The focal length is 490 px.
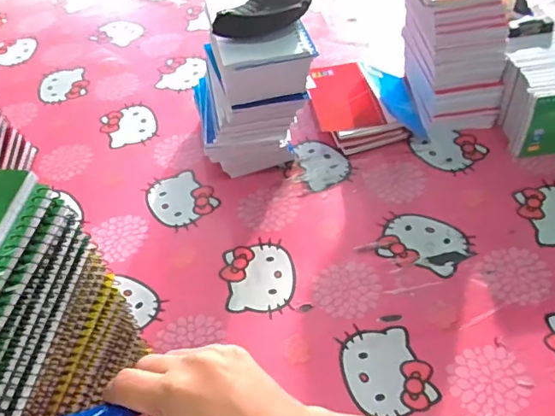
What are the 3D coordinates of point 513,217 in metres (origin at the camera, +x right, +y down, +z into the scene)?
(0.250, 0.010, 0.530)

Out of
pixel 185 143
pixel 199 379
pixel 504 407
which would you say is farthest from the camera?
pixel 185 143

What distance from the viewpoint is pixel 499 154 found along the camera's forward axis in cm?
58.8

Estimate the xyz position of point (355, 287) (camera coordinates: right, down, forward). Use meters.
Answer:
(0.077, 0.079, 0.489)

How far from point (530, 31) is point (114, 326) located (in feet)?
1.844

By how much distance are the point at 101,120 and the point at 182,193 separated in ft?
0.621

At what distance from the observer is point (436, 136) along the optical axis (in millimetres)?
599

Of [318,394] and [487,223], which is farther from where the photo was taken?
[487,223]

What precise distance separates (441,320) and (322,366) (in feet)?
0.393

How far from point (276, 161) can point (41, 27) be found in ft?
1.796

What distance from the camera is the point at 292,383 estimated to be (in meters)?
0.436

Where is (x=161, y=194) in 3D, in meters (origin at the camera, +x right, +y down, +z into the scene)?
(-0.138, -0.016, 0.579)

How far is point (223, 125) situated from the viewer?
0.515m

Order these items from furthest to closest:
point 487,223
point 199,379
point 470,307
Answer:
point 487,223 → point 470,307 → point 199,379

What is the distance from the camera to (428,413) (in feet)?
1.345

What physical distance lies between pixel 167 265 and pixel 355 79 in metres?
0.340

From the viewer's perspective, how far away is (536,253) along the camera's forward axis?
496 mm

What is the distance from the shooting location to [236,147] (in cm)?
54.7

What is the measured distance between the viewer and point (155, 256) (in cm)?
52.6

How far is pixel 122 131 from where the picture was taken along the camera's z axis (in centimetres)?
65.3

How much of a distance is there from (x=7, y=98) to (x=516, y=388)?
73.7 cm

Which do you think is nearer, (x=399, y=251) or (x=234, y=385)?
(x=234, y=385)

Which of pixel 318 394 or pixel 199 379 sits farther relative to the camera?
pixel 318 394
